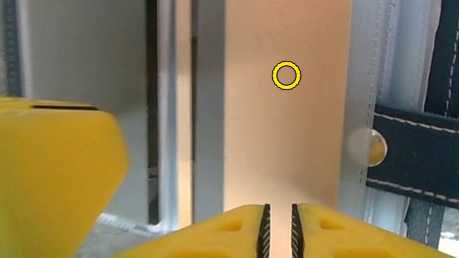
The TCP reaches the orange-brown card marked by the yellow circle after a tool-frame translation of 0 in right, 1 in up and 1 in forward.
